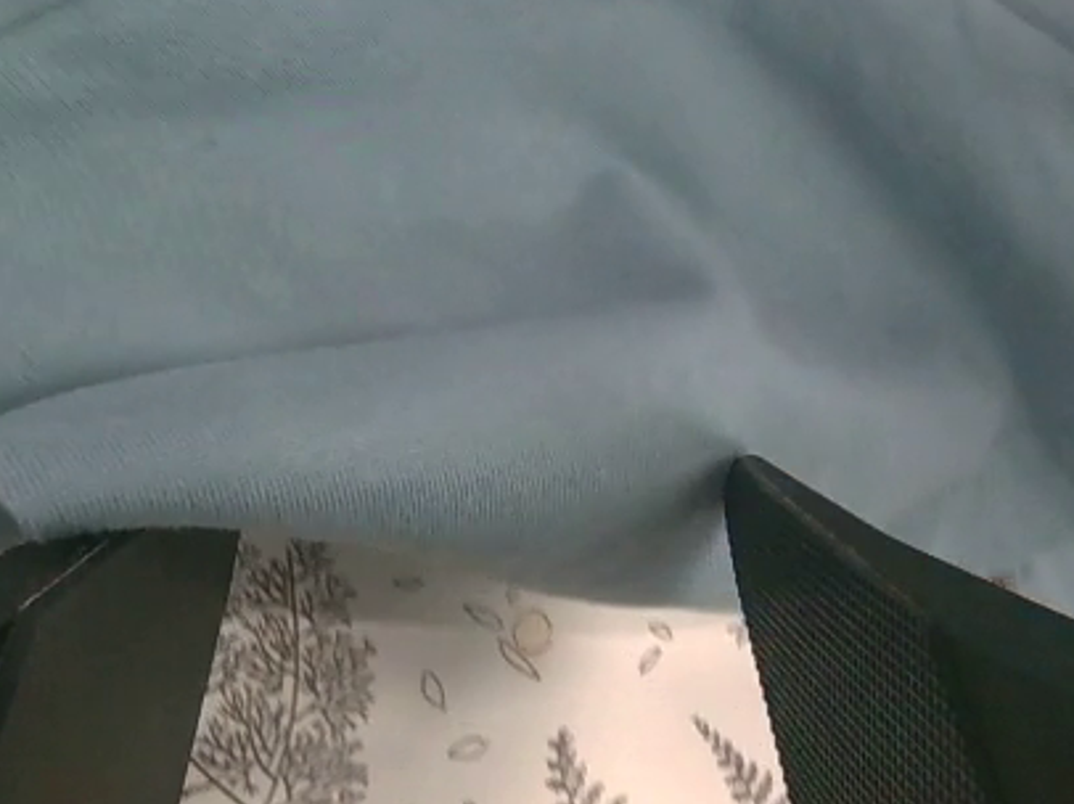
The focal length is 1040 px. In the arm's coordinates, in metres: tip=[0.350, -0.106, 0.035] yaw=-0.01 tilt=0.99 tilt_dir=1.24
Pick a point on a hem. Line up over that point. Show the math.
Hem: pixel (453, 477)
Where the gripper would land: (475, 478)
Error right in the picture ≈ -0.011 m
Error up in the picture ≈ 0.002 m
Picture right, in the arm's axes = (cos(yaw), sin(yaw)) = (cos(-0.01), sin(-0.01)) = (1.000, -0.010)
Picture up, in the arm's axes = (-sin(yaw), cos(yaw)) = (0.010, 1.000)
Move = error right × picture right + error up × picture up = -0.011 × (1.000, -0.010) + 0.002 × (0.010, 1.000) = (-0.011, 0.002) m
Goal = tip + move = (0.350, -0.106) + (-0.011, 0.002) = (0.339, -0.104) m
Length of the move = √((-0.011)² + 0.002²) = 0.011 m
Lined up before moving (within 0.02 m)? 0.011 < 0.02, so yes
